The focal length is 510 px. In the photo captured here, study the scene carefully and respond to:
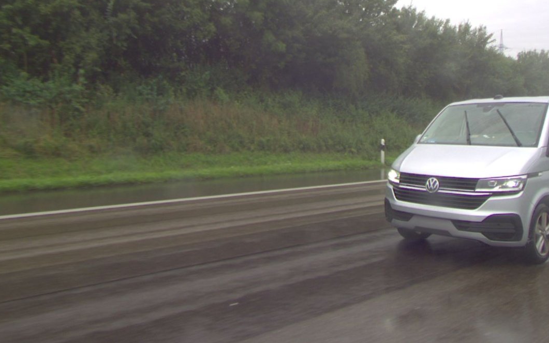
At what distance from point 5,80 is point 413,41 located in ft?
81.9

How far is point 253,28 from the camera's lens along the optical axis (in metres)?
26.5

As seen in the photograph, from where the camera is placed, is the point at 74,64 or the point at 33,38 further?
the point at 74,64

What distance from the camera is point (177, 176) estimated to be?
49.0ft

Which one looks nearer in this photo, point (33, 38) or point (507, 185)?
point (507, 185)

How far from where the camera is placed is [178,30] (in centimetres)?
2209

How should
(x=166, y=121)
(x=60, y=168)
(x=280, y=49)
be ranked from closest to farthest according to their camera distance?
(x=60, y=168), (x=166, y=121), (x=280, y=49)

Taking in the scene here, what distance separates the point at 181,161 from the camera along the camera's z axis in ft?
58.8

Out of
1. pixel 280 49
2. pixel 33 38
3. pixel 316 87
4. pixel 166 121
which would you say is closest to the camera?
pixel 33 38

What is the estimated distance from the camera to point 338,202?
1007 centimetres

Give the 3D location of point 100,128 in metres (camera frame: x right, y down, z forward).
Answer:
(-5.84, -1.41, 17.30)

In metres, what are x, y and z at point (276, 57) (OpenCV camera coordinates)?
(0.11, -5.32, 24.67)

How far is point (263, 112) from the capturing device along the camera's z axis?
73.4 ft

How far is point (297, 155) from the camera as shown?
21.5 metres

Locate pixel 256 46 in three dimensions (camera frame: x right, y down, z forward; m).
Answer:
(-0.96, -6.44, 27.15)

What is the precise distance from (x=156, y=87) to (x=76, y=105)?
4621 mm

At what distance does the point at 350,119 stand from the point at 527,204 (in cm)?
2131

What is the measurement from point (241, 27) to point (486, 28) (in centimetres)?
2034

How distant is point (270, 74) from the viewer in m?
27.9

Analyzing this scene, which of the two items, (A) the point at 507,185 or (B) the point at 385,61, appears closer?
(A) the point at 507,185

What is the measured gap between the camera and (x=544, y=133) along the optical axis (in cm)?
629

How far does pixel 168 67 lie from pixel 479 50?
2303cm

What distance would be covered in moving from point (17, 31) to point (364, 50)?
60.3 feet
